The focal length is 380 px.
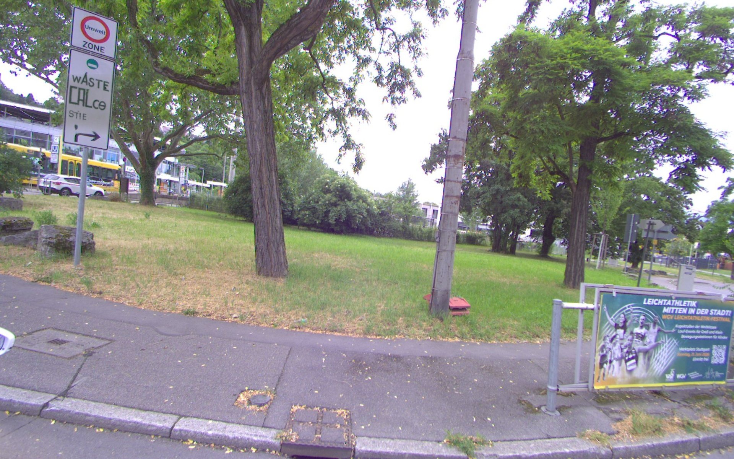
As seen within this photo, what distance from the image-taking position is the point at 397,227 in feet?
94.6

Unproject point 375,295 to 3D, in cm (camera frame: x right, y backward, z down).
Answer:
(12, -682, 97)

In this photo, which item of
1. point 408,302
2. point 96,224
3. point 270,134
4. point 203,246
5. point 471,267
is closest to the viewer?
point 408,302

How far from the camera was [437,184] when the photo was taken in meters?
29.4

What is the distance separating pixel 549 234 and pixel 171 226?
29247 mm

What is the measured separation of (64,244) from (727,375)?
31.1ft

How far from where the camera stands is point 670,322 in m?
3.73

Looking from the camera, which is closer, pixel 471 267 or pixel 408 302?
pixel 408 302

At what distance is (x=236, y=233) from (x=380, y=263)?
7.07 metres

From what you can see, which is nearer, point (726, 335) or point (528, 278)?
point (726, 335)

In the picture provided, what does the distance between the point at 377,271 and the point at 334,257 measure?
87.6 inches

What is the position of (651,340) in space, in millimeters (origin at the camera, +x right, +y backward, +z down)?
(2774, -3697, 951)

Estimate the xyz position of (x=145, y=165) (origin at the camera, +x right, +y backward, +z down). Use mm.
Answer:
(-13828, -23390, -4407)

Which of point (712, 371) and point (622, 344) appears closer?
point (622, 344)

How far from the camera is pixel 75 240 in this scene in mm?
6696

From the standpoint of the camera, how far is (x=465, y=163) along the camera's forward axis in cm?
562

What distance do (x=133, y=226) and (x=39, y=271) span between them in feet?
24.6

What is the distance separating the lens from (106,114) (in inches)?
243

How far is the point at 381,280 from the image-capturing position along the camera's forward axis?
8.45 meters

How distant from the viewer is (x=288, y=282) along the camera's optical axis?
6798 mm

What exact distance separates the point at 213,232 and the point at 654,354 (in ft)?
41.7

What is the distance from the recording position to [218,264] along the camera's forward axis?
7782mm

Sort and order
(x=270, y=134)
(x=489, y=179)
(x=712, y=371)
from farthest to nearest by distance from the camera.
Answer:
(x=489, y=179) → (x=270, y=134) → (x=712, y=371)
